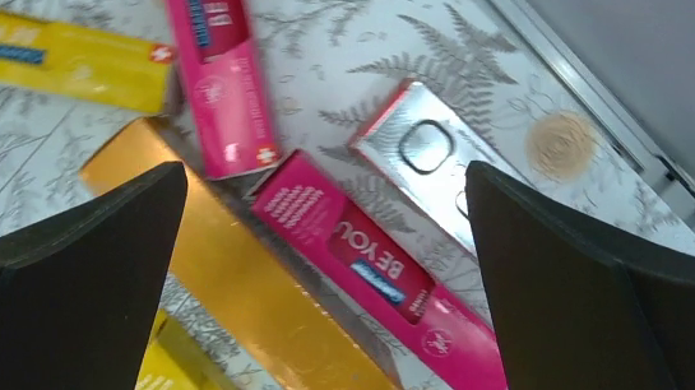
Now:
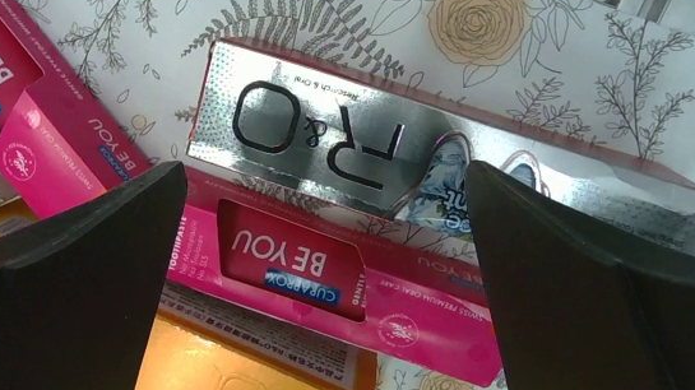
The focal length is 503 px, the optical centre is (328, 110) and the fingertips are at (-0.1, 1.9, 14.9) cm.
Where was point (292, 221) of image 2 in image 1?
[384, 229]
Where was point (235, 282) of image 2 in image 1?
[332, 257]
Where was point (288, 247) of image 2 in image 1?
[377, 248]
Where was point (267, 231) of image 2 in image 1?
[364, 229]
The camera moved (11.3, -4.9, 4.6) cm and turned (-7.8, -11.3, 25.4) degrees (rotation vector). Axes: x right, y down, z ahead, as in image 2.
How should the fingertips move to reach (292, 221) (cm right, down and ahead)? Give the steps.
Match in image 1: (384, 229)
Lens distortion: small
With the camera's turn undone = (384, 229) rotated by (7.8, 11.3, -25.4) degrees = (516, 106)
Disparity in x = 516 - 292 = 224 px
Pixels from centre = 516 - 328 = 188 px
Depth = (focal length · move right - pixels from centre · move ahead) / disparity = (503 · 11.3 - 188 · 4.6) / 224 = (5683.9 - 864.8) / 224 = 4819.1 / 224 = 21.5 cm
Right of the camera = (x - centre x) · depth / focal length = (292 - 328) · 21.5 / 503 = -1.5 cm
Down from the camera = (y - centre y) · depth / focal length = (221 - 110) · 21.5 / 503 = 4.7 cm
Offset = (right, down, depth) - fingertips = (-1.5, 4.7, 21.5) - (-0.1, 1.9, 14.9) = (-1.4, 2.8, 6.6) cm
Would the fingertips close on that exact spot? no
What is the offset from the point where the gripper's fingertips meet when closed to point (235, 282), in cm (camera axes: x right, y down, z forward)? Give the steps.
Match in image 1: (332, 257)
Lens distortion: small
With the camera's turn undone = (332, 257) rotated by (7.8, 11.3, -25.4) degrees = (477, 153)
Disparity in x = 477 - 235 = 242 px
Pixels from centre = 477 - 328 = 149 px
Depth = (focal length · move right - pixels from centre · move ahead) / disparity = (503 · 11.3 - 149 · 4.6) / 242 = (5683.9 - 685.4) / 242 = 4998.5 / 242 = 20.7 cm
Right of the camera = (x - centre x) · depth / focal length = (235 - 328) · 20.7 / 503 = -3.8 cm
Down from the camera = (y - centre y) · depth / focal length = (282 - 110) · 20.7 / 503 = 7.1 cm
Offset = (right, down, depth) - fingertips = (-3.8, 7.1, 20.7) - (-0.1, 1.9, 14.9) = (-3.7, 5.2, 5.8) cm
Would the fingertips close on that exact spot? no
